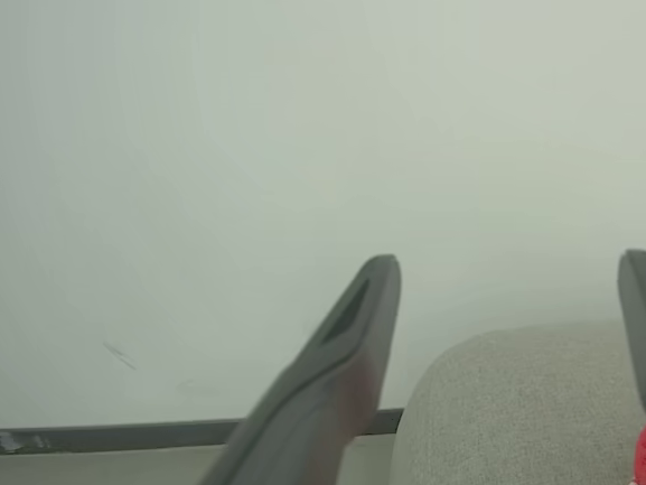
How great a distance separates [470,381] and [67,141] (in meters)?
0.56

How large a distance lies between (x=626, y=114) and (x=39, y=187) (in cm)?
71.4

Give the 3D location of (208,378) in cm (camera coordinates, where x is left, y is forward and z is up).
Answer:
(16.5, 88.9, -20.4)

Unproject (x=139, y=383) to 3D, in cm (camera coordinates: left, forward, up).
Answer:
(26.5, 91.0, -21.2)

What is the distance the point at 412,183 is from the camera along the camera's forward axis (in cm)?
69.7

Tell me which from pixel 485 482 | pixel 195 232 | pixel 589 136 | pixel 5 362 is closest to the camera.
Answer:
pixel 485 482

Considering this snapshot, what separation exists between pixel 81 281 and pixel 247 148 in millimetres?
307

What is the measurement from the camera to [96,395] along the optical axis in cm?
93.3

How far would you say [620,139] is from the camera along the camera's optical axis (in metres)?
0.62

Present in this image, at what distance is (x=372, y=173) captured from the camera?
2.299 ft

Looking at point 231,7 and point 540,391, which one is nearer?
point 540,391

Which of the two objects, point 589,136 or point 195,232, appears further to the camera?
point 195,232

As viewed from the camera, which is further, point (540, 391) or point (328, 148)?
point (328, 148)

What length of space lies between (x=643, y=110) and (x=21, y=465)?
40.98 inches

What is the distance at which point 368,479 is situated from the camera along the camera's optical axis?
2.685ft

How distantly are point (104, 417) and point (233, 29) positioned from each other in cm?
62.3

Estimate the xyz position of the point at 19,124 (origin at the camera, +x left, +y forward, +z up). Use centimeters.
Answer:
(33.6, 75.7, 13.1)

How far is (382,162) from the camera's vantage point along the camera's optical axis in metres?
0.69

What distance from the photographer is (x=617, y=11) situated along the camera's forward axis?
0.56 meters

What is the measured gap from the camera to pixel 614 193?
0.65 metres

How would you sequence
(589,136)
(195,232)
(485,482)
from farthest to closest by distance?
(195,232) → (589,136) → (485,482)

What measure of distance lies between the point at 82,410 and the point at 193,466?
0.19 meters

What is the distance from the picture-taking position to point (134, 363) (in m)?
0.90
